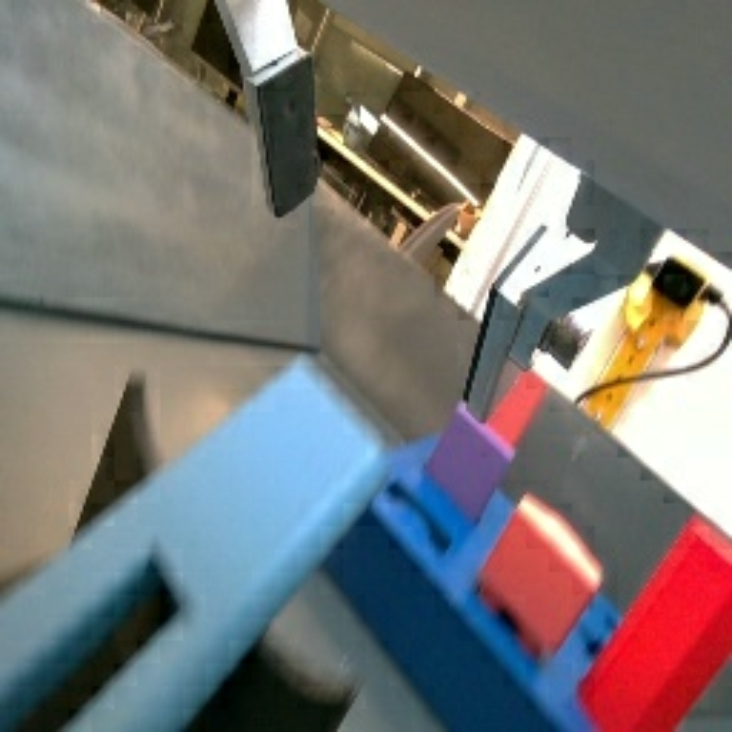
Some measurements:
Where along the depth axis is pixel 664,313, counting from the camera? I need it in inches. ~20.4 in
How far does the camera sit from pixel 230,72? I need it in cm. ~346.6 cm
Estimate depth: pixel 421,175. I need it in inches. ~121.3 in
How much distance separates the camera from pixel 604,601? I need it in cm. ~40.8 cm
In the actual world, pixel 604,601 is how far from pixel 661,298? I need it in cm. ~28.0 cm
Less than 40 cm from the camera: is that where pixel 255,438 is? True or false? True
